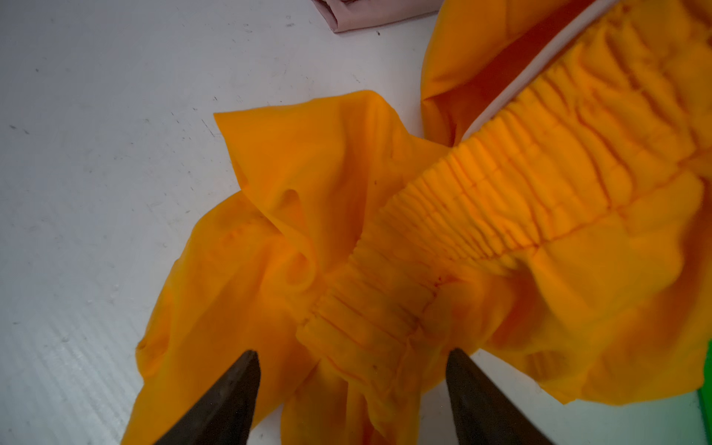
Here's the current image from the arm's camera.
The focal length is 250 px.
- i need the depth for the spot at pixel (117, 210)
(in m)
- 0.161 m
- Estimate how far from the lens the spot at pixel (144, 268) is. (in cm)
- 15.5 cm
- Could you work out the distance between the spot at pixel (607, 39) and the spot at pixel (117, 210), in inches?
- 9.5 in
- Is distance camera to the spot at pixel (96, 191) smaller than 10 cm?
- no
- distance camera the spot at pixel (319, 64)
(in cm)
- 25.8 cm
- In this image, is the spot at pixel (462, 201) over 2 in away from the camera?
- yes
